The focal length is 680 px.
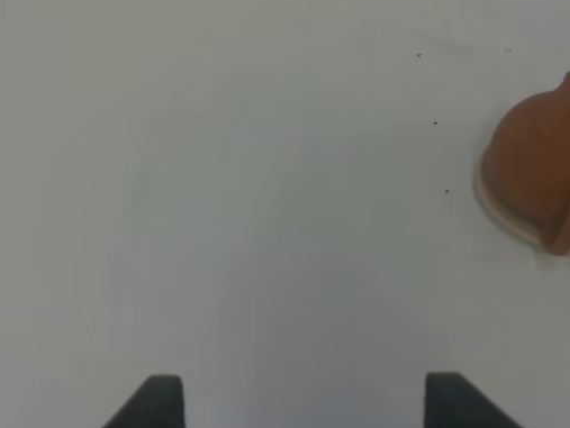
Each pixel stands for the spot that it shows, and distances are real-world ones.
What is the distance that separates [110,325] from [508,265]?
257mm

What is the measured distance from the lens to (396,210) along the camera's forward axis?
1.544 ft

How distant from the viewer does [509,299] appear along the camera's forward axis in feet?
1.406

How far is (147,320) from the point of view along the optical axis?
42.8 cm

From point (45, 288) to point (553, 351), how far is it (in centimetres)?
31.9

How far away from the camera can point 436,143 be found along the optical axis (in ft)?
1.635

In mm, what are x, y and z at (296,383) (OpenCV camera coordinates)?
(7, 100, 401)

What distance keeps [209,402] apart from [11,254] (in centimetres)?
17.3

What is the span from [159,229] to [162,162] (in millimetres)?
56

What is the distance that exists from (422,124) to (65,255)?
270mm

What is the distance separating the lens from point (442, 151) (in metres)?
0.495

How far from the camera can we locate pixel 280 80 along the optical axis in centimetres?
53.6

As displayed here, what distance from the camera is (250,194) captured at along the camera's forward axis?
0.481 metres

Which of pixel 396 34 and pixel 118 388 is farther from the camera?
pixel 396 34

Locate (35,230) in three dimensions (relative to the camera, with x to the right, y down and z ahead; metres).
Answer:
(-0.170, 0.012, 0.469)

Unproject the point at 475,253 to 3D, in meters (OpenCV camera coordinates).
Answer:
(0.125, 0.026, 0.450)

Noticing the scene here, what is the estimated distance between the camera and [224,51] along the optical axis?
0.556m

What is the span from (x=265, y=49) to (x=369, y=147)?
5.01 inches

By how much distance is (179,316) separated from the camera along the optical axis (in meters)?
0.429
